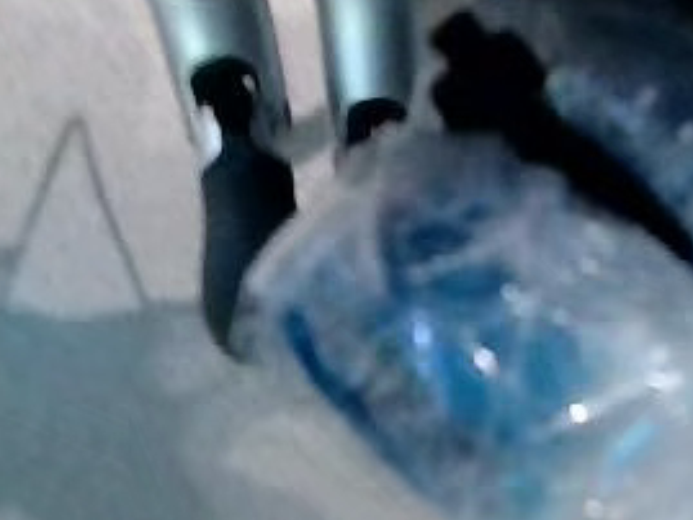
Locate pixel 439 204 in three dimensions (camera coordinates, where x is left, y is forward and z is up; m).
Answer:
(-0.009, 0.080, 0.005)

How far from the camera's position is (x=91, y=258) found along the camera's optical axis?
0.480 metres

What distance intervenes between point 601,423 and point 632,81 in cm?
3.3

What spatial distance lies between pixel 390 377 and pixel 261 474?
0.465m

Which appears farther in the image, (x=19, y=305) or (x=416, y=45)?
(x=19, y=305)

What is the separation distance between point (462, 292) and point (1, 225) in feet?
1.416

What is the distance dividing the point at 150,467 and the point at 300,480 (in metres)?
0.095

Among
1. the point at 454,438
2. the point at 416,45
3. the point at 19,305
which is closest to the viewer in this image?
the point at 454,438

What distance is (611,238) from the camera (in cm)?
7.7

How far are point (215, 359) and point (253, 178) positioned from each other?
15.22 inches

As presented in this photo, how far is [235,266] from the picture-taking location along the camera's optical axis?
0.399 feet

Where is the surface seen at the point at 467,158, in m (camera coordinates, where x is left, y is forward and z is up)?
(-0.012, 0.083, 0.010)

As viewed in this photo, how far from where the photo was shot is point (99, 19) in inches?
19.10

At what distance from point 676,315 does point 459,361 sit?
22 mm

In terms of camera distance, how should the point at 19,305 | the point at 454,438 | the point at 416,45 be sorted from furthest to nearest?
the point at 19,305 → the point at 416,45 → the point at 454,438

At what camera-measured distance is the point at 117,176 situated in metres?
0.486

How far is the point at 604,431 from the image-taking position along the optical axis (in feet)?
0.240

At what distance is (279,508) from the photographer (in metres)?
0.524

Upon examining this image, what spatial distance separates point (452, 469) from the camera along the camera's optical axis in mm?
77

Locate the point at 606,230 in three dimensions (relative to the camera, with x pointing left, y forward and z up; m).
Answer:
(-0.025, 0.077, 0.003)

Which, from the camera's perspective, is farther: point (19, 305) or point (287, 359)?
point (19, 305)

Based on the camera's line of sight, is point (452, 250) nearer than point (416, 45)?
Yes

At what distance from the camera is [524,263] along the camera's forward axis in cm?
7.4
